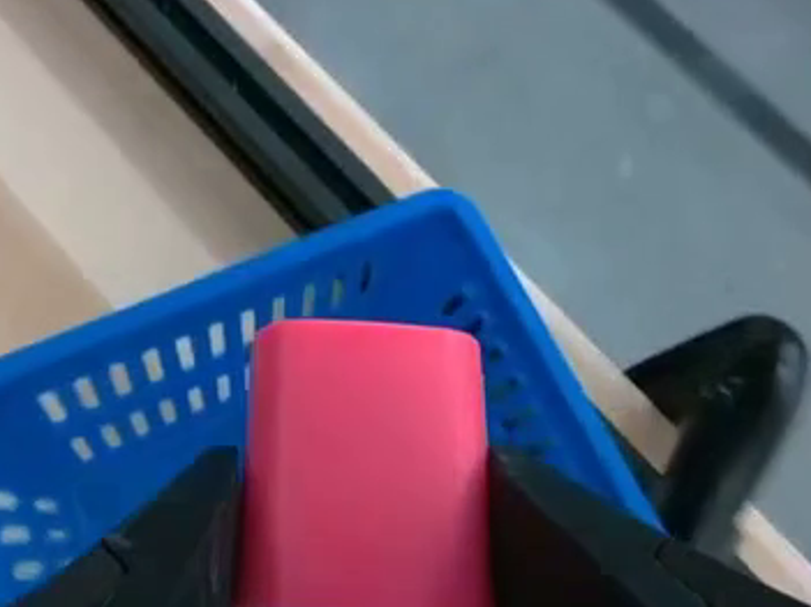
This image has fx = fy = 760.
The along-axis distance from the fingertips to the blue bin at (144, 409) works out to 2 inches.
Seen from the hand camera, aiming at the pink spatula at (361, 467) calls for a shift up.
